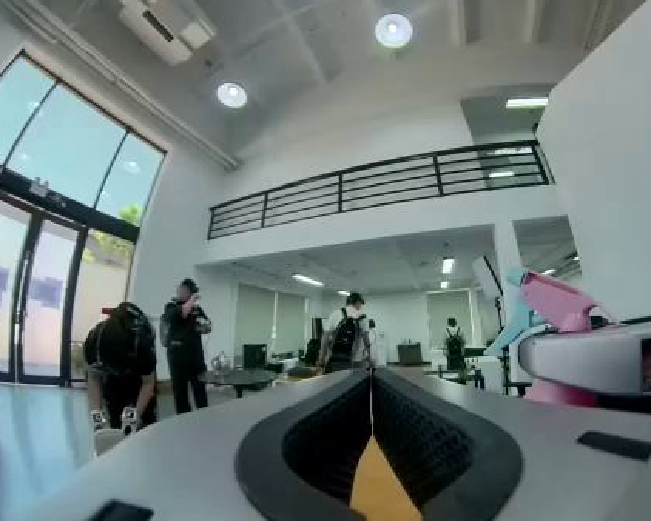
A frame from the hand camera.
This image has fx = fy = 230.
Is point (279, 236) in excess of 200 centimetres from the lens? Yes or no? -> yes
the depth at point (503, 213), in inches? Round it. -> 72
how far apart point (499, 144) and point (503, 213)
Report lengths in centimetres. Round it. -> 98
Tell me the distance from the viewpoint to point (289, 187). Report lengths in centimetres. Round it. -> 331
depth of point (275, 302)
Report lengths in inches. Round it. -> 214
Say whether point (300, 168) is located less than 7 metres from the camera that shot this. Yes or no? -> yes
